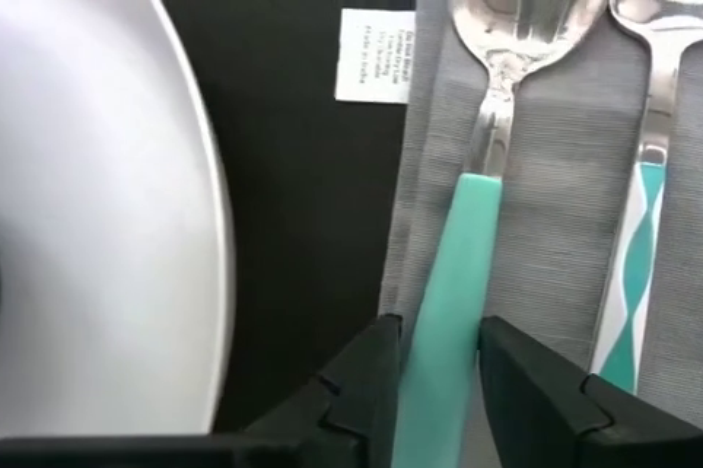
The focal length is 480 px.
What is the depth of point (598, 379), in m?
0.07
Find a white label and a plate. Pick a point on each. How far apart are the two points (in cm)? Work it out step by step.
White label: pixel (378, 31), depth ≈ 12.9 cm
Plate: pixel (76, 139), depth ≈ 13.8 cm
Offset in the image plane ≈ 9.3 cm
Depth offset = 13.8 − 12.9 = 0.9 cm
Straight-line distance = √(offset in the image plane² + depth offset²) = √(9.3² + 0.9²) = 9.3 cm
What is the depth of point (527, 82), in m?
0.12
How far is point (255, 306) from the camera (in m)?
0.14
